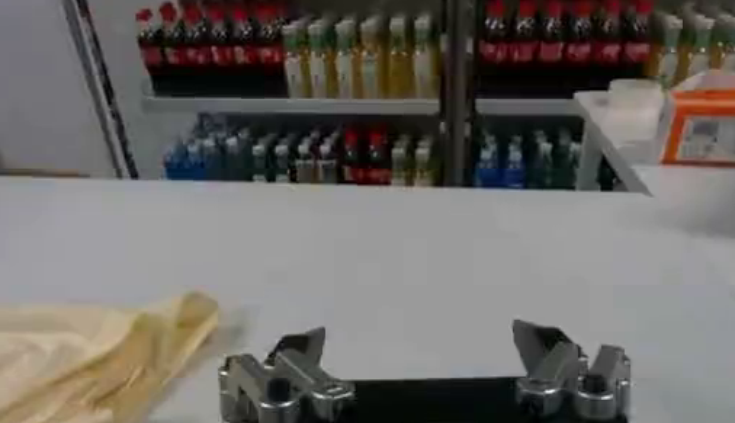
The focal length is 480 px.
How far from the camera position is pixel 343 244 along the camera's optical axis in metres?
0.51

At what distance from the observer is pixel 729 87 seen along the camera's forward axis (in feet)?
2.15

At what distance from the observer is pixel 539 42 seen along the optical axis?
1225mm

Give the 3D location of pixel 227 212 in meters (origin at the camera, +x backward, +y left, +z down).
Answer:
(-0.596, 0.167, 0.002)

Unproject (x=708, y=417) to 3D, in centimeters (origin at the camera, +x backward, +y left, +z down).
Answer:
(-28.1, -21.8, 13.1)

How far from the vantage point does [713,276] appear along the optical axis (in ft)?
1.35

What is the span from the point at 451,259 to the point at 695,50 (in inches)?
43.03

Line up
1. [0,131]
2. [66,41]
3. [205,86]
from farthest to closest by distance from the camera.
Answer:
[0,131] > [66,41] > [205,86]

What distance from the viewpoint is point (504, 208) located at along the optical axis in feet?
1.85

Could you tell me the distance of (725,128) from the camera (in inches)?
24.36

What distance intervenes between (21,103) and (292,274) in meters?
2.48

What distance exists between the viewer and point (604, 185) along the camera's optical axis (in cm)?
129.6

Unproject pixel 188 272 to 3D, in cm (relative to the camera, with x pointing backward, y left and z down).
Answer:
(-48.1, 17.3, 6.0)

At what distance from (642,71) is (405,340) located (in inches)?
46.40

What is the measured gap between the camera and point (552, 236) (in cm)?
49.7

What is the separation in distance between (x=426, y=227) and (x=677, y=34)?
3.388ft

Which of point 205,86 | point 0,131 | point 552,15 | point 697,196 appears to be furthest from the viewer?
point 0,131

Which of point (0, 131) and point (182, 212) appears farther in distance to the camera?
point (0, 131)

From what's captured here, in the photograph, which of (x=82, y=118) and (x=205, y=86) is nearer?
(x=205, y=86)

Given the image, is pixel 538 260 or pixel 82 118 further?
pixel 82 118

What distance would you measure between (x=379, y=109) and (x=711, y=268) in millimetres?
1018

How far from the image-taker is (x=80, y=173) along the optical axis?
2454 mm

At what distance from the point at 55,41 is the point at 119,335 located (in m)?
2.27
